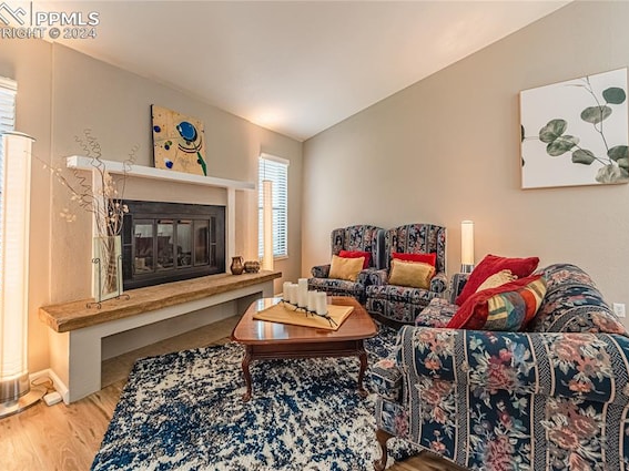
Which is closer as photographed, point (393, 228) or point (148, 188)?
point (148, 188)

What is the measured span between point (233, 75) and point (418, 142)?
8.11 ft

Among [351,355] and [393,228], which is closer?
[351,355]

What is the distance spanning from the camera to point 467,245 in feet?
11.3

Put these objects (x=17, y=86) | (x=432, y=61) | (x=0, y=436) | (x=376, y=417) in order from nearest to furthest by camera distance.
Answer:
(x=376, y=417) → (x=0, y=436) → (x=17, y=86) → (x=432, y=61)

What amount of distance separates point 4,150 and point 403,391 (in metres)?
2.70

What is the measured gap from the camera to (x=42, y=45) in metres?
2.23

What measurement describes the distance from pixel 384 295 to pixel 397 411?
2.00 meters

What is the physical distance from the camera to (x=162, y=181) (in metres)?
3.03

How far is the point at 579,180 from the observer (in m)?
2.99

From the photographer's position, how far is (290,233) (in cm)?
493

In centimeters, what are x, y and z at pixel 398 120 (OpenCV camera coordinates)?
(118, -162, 419)

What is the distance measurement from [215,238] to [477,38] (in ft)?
12.4

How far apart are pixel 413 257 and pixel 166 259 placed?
279cm

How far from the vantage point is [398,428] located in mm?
1348

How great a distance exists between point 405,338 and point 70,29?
3.07 m

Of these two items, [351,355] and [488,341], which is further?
[351,355]

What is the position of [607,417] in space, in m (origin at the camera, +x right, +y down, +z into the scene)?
(0.99, 0.61, 1.01)

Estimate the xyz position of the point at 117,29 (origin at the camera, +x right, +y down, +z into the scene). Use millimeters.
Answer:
(-1484, -1551, 2245)

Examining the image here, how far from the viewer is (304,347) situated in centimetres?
202

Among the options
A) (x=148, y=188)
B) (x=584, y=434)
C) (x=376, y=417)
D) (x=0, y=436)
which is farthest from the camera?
(x=148, y=188)

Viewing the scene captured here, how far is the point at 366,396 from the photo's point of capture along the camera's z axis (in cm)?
203

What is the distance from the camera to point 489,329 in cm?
127
